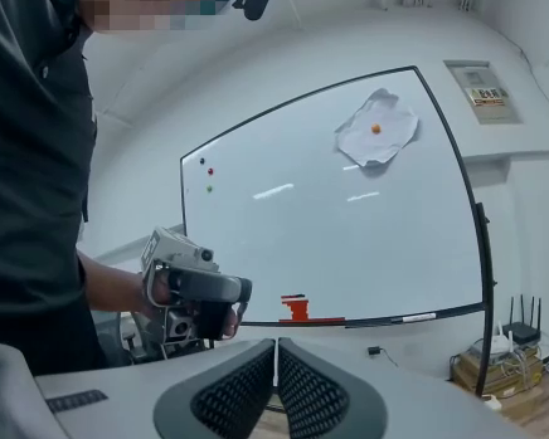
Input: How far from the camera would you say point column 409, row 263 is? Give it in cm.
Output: 49.5
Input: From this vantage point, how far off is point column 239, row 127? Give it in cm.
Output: 85.0
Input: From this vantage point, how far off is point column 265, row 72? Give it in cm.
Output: 140.7
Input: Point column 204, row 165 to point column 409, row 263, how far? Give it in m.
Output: 0.951
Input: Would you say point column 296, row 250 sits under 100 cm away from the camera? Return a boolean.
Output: True
